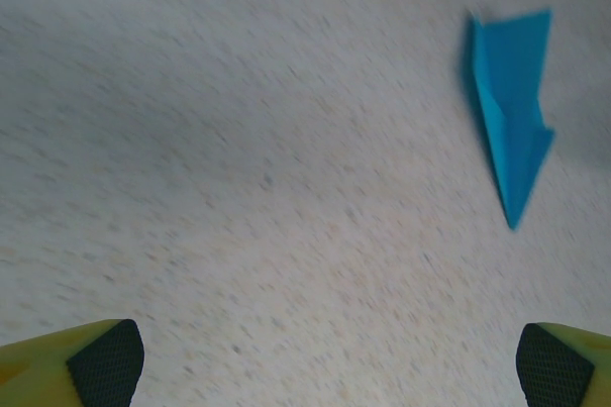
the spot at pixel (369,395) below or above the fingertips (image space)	below
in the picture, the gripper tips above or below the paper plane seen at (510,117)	below
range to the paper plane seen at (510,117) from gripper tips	0.332m
